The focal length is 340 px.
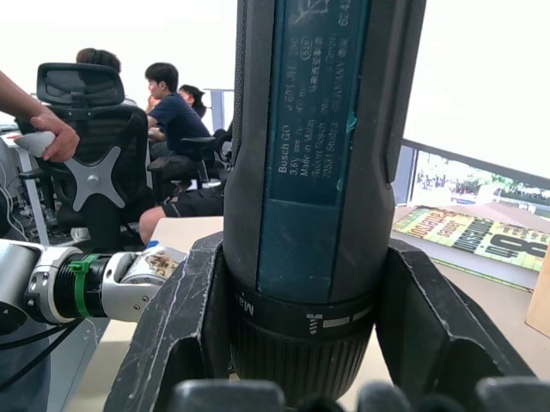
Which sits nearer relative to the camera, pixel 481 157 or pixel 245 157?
pixel 245 157

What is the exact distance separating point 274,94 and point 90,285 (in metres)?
0.30

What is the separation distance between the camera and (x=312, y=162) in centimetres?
6.2

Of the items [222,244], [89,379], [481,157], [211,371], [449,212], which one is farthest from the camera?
[481,157]

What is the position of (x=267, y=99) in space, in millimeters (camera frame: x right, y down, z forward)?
(-2, -19, 61)

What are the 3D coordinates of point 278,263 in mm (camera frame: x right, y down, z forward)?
(0, 12, 68)

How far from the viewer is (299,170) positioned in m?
0.06

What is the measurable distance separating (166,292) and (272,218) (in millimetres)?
25

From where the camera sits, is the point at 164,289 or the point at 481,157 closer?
the point at 164,289

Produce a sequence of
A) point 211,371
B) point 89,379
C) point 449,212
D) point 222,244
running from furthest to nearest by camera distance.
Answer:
point 449,212, point 89,379, point 222,244, point 211,371

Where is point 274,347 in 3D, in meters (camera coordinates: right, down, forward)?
(0.000, 0.031, 0.074)

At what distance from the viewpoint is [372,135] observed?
62 mm

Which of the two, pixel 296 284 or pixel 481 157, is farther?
pixel 481 157

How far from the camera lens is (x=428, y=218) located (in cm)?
60.6

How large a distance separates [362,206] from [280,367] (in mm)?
41

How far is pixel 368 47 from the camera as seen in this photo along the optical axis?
0.06m

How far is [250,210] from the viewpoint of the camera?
0.221 feet

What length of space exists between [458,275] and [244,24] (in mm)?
519

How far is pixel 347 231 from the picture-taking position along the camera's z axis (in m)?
0.07

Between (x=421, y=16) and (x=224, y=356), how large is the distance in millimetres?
77

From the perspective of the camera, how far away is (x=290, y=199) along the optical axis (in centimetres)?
6.4

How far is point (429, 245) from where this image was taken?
0.53 m
